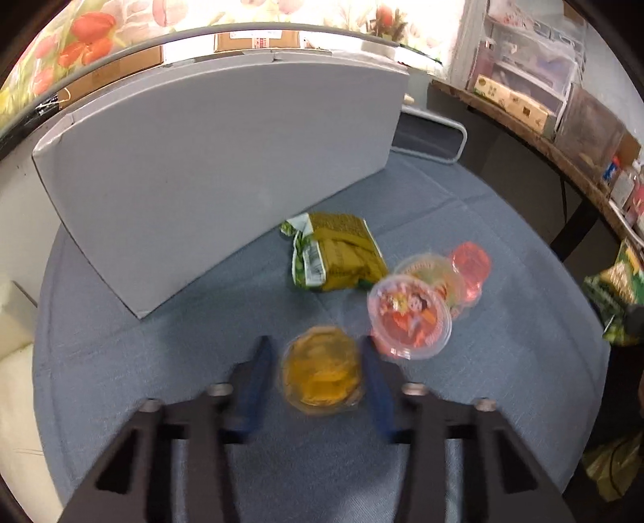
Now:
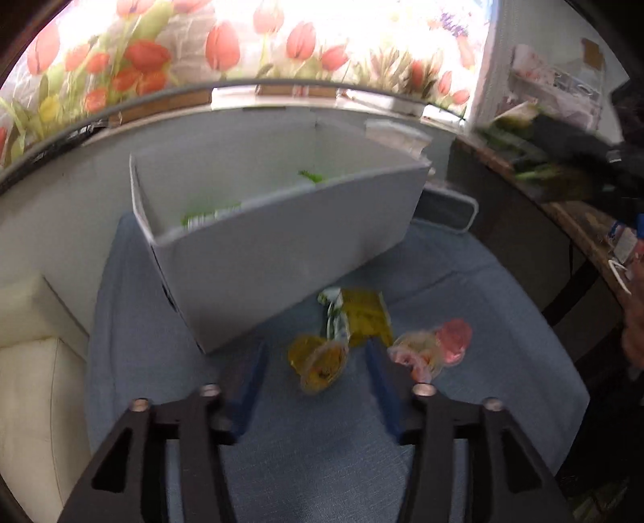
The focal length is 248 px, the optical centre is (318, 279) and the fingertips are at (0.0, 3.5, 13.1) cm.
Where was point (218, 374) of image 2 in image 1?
[157, 344]
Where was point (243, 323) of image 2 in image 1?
[190, 273]
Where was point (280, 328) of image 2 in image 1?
[235, 270]
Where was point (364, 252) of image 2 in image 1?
[338, 180]
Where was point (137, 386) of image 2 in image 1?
[73, 368]
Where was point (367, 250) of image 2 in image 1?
[341, 177]
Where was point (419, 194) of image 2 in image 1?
[397, 116]
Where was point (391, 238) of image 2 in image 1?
[370, 165]
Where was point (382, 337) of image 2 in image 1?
[373, 270]
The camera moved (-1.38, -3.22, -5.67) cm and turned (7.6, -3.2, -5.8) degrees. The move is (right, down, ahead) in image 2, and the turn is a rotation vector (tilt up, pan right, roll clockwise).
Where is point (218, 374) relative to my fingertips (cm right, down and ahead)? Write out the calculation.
In image 1: (157, 344)
Lens distortion: too large to triangulate
Depth ≈ 17.8 cm
Right of the camera ≈ -8.0 cm
Down from the camera ≈ 7.7 cm
From the fingertips = (right, down, depth) - fingertips = (-8.0, 7.7, 17.8) - (0.0, 3.5, 13.1) = (-8.0, 4.2, 4.7) cm
Between the fingers? no
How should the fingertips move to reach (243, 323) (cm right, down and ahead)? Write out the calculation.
In image 1: (190, 273)
Lens distortion: too large to triangulate
Depth ≈ 19.8 cm
Right of the camera ≈ -6.2 cm
Down from the camera ≈ 3.7 cm
From the fingertips = (right, down, depth) - fingertips = (-6.2, 3.7, 19.8) - (0.0, 3.5, 13.1) = (-6.2, 0.2, 6.7) cm
Between the fingers? no
